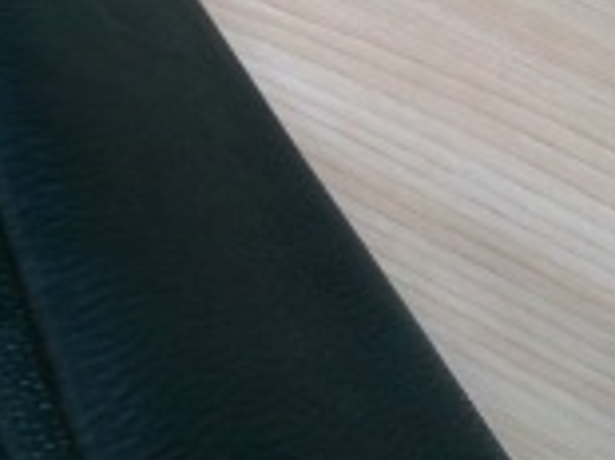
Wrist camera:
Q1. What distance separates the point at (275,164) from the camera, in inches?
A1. About 7.7 in from the camera.

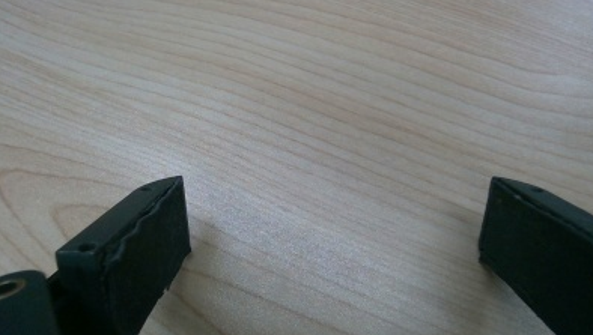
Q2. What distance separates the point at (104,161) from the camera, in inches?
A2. About 4.6 in from the camera.

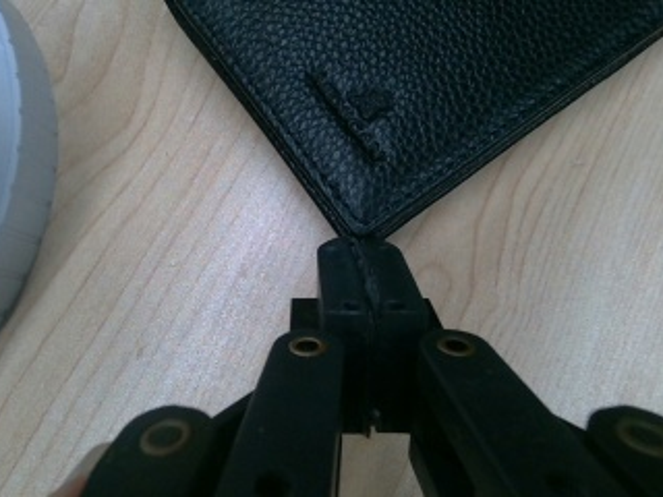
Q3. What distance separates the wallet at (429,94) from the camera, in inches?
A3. About 4.4 in from the camera.

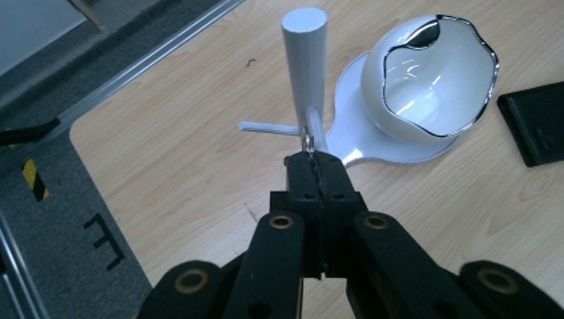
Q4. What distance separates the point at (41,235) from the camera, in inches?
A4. About 40.6 in from the camera.

